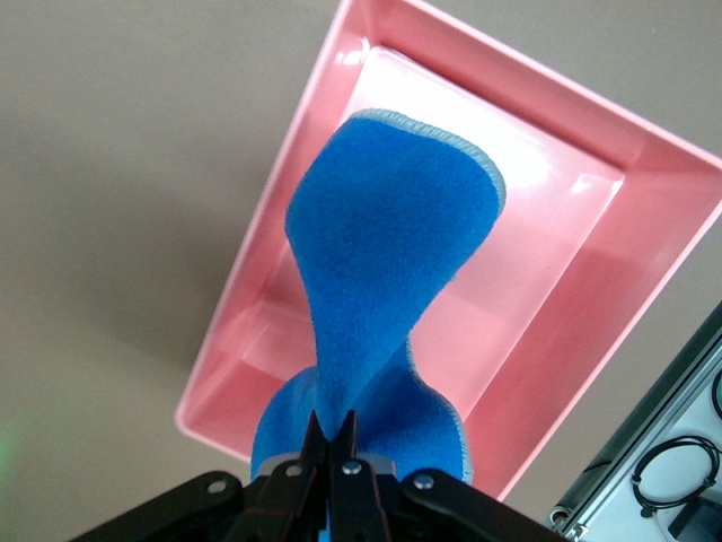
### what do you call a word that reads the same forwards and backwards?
It's called a palindrome.

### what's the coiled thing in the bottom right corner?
a black cable

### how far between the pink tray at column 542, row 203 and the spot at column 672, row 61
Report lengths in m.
About 0.131m, straight-line.

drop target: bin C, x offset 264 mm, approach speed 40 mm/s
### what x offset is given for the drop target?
The x offset is 264 mm.

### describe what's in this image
A black gripper is pinching a blue cloth above a pink tray on a plain grey-beige surface, with part of a metal-edged frame and a black cable at the lower right.

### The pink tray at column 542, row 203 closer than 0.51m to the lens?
yep

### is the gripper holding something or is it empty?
It's holding a blue cloth pinched between its jaws.

